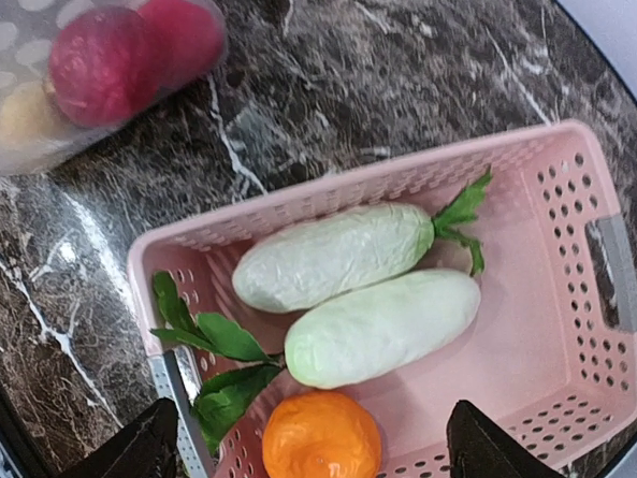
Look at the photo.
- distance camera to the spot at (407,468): 0.22 metres
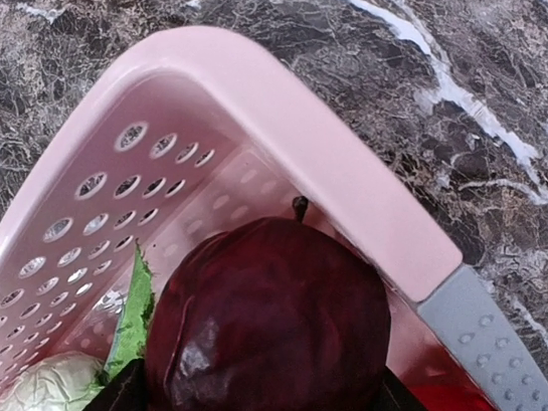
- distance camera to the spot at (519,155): 0.12 metres
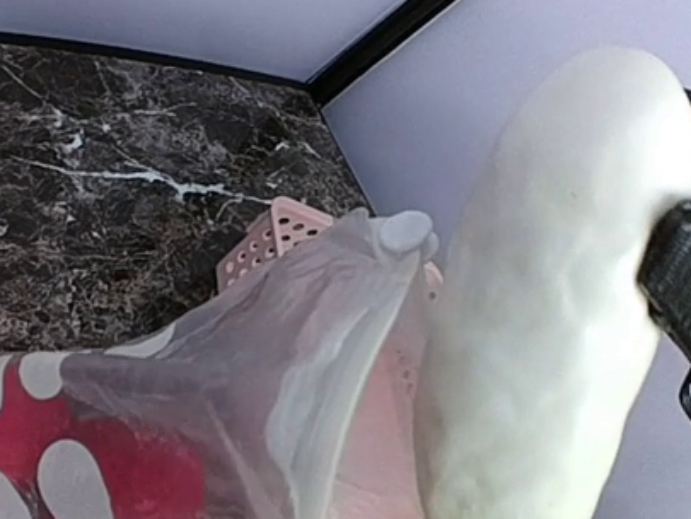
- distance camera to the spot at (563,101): 0.10 metres
